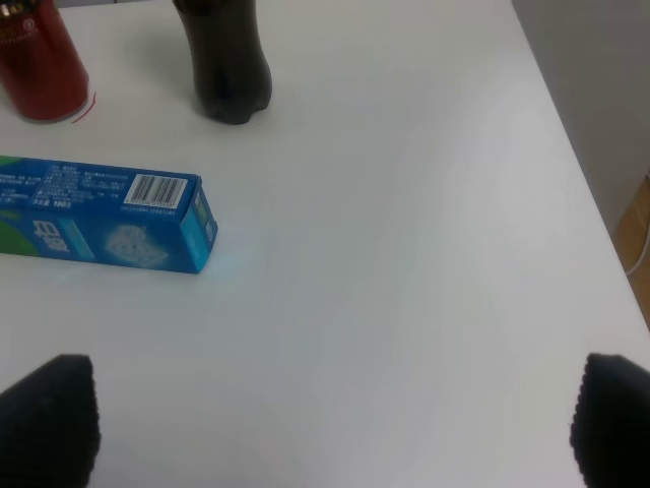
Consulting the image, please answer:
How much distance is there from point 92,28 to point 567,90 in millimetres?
656

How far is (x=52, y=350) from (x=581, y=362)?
330 millimetres

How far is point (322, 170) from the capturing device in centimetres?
48.1

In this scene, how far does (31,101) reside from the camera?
0.49 meters

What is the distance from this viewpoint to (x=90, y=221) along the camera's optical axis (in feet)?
1.29

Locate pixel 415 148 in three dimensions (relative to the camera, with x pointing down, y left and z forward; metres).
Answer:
(-0.079, -0.074, 0.490)

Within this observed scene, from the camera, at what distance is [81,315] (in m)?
0.41

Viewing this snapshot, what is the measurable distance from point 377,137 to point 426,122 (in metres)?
0.04

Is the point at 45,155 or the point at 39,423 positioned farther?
the point at 45,155

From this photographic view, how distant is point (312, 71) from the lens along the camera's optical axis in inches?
21.73

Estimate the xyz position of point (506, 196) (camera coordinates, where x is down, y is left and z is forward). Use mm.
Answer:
(-38, -136, 456)

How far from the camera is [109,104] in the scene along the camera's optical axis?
1.752 ft

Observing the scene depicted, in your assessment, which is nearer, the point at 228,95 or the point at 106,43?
the point at 228,95

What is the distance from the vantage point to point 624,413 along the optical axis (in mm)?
96

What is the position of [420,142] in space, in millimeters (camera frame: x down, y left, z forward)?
(-84, -79, 494)

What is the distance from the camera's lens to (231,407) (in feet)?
1.20

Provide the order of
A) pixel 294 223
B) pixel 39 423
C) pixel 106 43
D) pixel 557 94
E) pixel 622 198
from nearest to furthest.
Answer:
pixel 39 423 → pixel 294 223 → pixel 106 43 → pixel 557 94 → pixel 622 198

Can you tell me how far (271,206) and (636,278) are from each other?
1.18 metres

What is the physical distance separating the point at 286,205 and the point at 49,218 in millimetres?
162

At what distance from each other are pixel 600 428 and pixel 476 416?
268 mm

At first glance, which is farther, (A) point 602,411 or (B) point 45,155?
(B) point 45,155

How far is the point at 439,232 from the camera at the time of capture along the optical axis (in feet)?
1.44

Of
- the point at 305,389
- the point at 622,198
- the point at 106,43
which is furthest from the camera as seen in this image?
the point at 622,198
